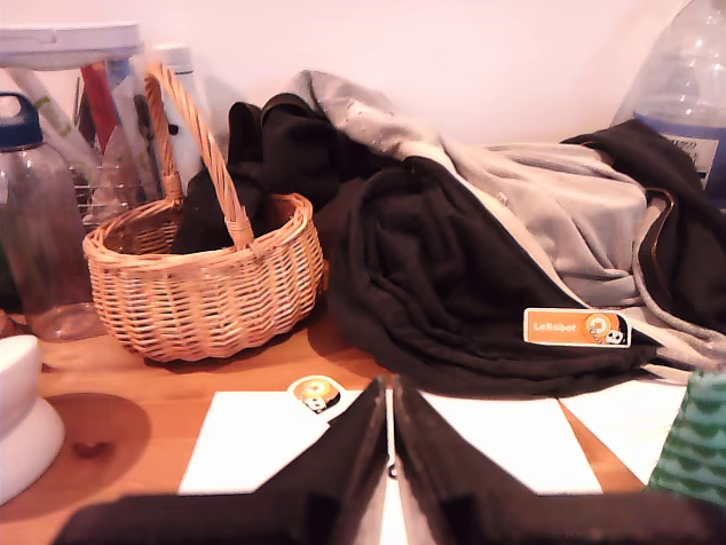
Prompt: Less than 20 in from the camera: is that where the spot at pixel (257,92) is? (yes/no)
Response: no

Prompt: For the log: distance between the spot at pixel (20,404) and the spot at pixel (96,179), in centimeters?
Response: 37.5 cm

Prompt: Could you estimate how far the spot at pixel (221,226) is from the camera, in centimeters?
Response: 52.5 cm

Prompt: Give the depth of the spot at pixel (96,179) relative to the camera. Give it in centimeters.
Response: 66.0 cm

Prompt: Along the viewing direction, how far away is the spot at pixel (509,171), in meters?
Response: 0.556 m

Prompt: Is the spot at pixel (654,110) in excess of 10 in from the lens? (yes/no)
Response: yes

